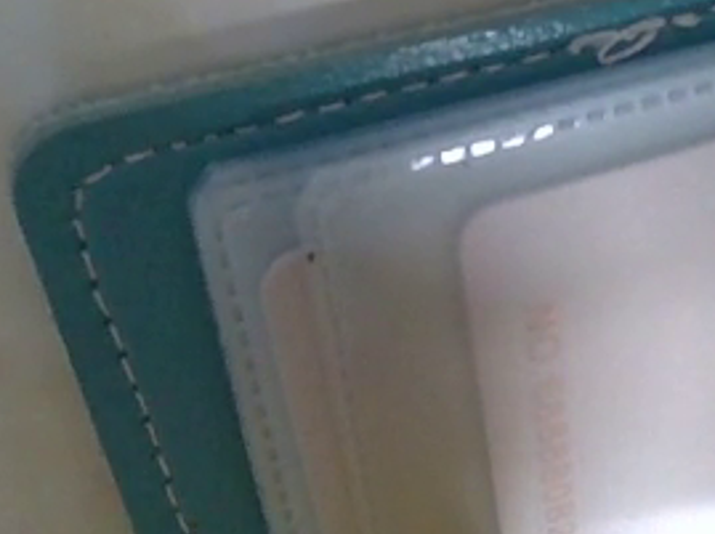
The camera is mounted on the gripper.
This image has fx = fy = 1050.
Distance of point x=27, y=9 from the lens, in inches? 2.6 inches
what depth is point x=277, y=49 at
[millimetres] 72 millimetres
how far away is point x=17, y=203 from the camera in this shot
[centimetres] 7.0 centimetres
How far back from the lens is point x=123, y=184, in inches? 2.8 inches
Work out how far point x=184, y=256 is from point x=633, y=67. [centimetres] 3.5 centimetres
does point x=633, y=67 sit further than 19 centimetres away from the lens no
